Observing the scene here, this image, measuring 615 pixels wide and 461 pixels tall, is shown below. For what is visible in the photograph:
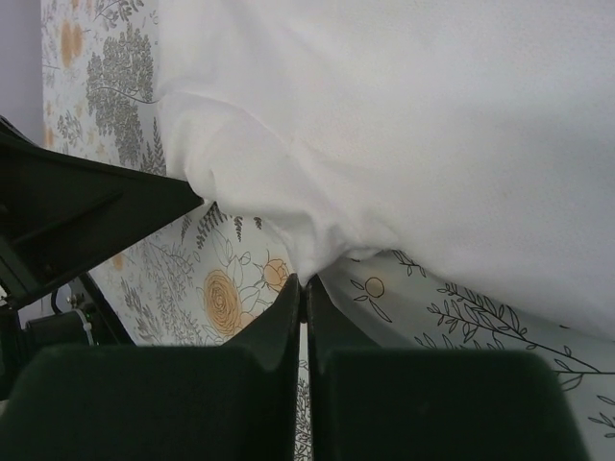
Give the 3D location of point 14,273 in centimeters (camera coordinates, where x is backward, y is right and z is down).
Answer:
(-15.2, -11.9, 1.6)

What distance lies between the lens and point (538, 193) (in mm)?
98

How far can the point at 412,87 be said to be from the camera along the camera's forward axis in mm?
120

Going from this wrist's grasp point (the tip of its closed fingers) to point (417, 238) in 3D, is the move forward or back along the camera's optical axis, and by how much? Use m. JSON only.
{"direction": "back", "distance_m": 0.041}

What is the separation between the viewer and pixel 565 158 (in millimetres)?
94

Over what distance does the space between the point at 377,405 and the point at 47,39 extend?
1.934 ft

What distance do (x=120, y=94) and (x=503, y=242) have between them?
0.310 metres

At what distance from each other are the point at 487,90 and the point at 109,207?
0.529 ft

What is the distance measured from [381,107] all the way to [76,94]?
389mm

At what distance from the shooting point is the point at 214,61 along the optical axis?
18.4 cm

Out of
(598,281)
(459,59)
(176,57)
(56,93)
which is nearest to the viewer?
(598,281)

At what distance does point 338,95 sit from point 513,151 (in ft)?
0.201

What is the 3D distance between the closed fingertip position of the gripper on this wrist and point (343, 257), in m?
0.019

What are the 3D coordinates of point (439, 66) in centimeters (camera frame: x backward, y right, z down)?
(-11.5, 4.0, -5.1)

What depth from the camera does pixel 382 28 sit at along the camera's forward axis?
127 millimetres

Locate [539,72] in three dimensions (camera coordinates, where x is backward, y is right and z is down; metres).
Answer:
(-0.097, 0.060, -0.042)

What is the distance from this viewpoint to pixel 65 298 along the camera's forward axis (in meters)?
0.484

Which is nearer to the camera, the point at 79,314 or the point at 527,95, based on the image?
the point at 527,95

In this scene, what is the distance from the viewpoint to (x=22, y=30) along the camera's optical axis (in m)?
0.485

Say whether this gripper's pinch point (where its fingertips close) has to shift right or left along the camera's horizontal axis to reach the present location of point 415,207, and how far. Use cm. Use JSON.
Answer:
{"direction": "right", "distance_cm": 3.3}

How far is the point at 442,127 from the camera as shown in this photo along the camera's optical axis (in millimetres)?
113

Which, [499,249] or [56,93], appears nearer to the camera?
[499,249]

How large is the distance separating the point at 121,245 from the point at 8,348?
0.805ft

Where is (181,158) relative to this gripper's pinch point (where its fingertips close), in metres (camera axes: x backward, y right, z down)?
(-0.022, -0.056, -0.054)

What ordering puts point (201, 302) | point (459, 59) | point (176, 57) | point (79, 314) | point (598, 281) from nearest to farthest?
1. point (598, 281)
2. point (459, 59)
3. point (176, 57)
4. point (201, 302)
5. point (79, 314)

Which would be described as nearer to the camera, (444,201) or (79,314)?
(444,201)

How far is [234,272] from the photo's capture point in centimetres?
20.9
